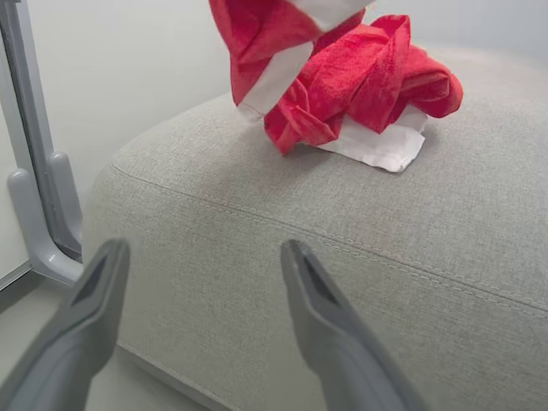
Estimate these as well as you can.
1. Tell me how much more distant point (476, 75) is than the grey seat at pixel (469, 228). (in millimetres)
~369 mm
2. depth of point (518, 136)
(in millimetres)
~435 mm
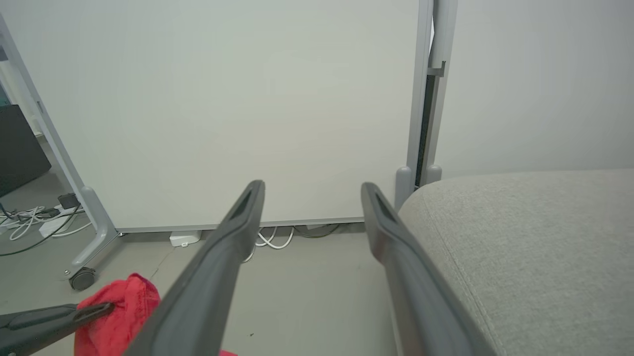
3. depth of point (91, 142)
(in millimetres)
~662 mm
